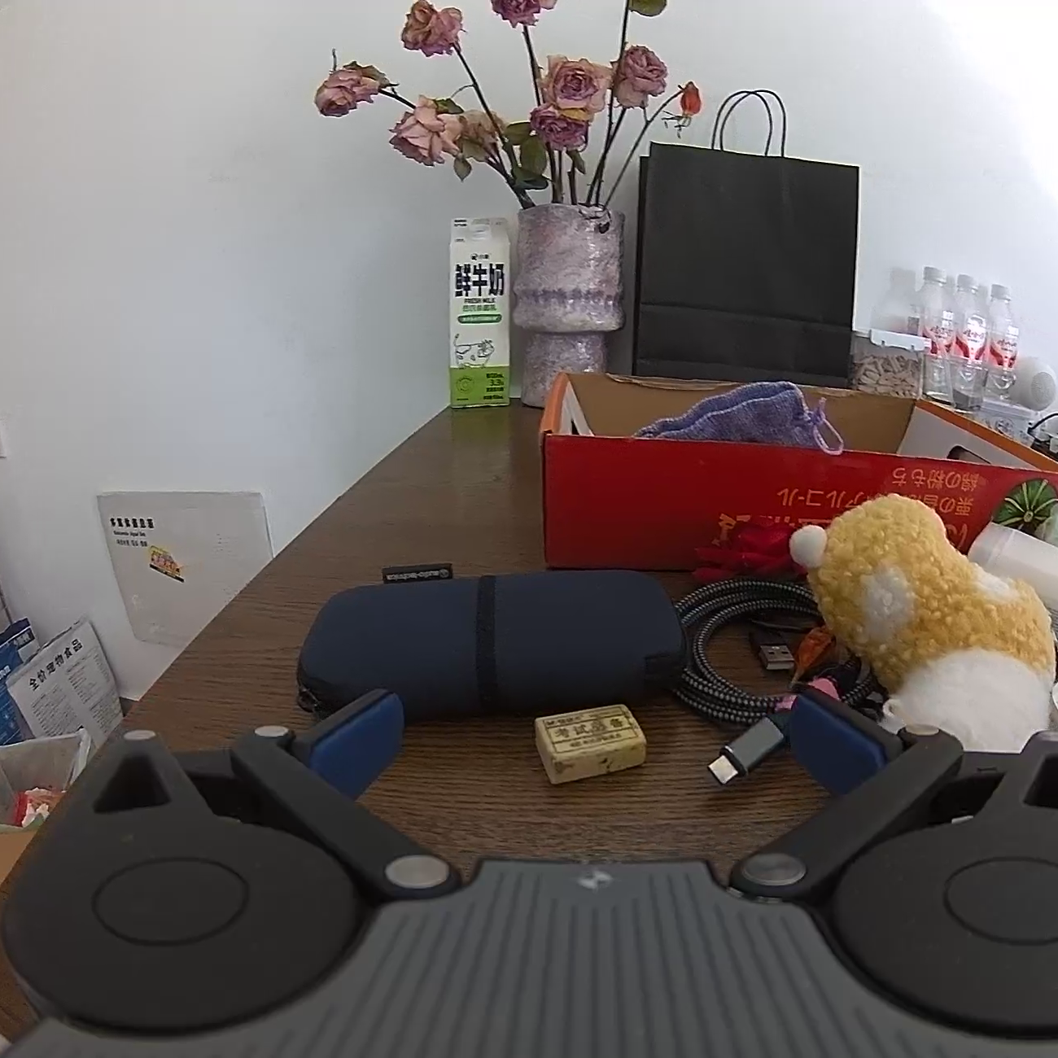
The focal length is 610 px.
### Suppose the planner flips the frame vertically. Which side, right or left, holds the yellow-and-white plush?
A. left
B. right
B. right

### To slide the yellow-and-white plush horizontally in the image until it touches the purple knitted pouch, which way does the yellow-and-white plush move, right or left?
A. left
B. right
A. left

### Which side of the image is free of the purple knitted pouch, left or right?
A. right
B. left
B. left

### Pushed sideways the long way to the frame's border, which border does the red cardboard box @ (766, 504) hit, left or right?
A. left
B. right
A. left

